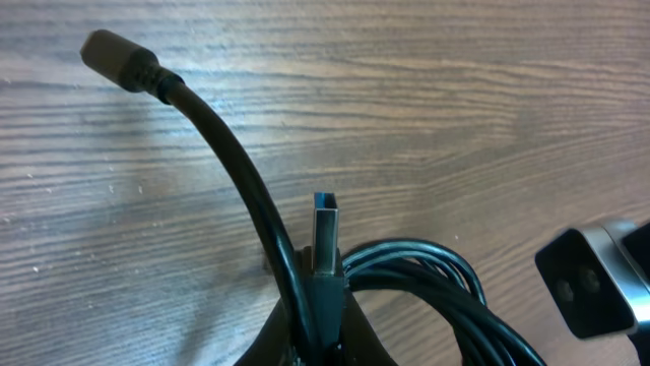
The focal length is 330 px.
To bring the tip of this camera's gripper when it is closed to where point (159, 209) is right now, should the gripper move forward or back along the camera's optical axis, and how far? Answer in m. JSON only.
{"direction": "forward", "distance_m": 0.079}

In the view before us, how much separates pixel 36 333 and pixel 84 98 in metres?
0.114

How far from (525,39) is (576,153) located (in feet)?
0.440

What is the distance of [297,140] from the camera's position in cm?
20.5

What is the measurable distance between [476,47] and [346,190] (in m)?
0.167

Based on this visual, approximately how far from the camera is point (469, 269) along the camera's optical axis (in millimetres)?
256

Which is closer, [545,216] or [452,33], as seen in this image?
[452,33]

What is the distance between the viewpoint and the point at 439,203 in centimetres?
26.0

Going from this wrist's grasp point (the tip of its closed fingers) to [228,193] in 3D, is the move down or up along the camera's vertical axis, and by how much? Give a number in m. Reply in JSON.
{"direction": "up", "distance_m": 0.028}

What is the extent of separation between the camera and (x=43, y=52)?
0.149 m

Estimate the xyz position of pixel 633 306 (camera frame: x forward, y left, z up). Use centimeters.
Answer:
(12.0, -11.3, -4.5)

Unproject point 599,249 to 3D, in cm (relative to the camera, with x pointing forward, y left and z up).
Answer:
(13.0, -10.9, -2.6)

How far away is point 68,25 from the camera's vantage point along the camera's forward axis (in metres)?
0.153

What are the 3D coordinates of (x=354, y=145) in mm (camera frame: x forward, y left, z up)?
(224, -20, 25)

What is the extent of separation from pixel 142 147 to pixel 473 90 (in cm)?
24.5

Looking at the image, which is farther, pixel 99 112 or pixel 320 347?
pixel 99 112

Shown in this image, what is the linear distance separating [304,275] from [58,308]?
0.153 m

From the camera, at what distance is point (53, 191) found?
0.154m

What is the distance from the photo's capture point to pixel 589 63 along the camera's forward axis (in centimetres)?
34.2

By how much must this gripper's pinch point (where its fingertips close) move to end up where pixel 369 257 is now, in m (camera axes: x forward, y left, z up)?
(0.128, -0.030, -0.016)

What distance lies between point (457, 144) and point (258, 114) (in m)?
0.162

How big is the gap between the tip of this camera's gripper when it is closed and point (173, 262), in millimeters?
117

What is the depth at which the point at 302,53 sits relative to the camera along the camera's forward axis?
8.02 inches

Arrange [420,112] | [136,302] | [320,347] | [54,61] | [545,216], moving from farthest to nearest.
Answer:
[545,216]
[420,112]
[136,302]
[54,61]
[320,347]

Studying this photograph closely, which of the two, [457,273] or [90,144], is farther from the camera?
[457,273]

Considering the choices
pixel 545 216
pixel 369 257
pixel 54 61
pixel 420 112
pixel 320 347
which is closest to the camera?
pixel 320 347

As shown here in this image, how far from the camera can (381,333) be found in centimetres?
24.3
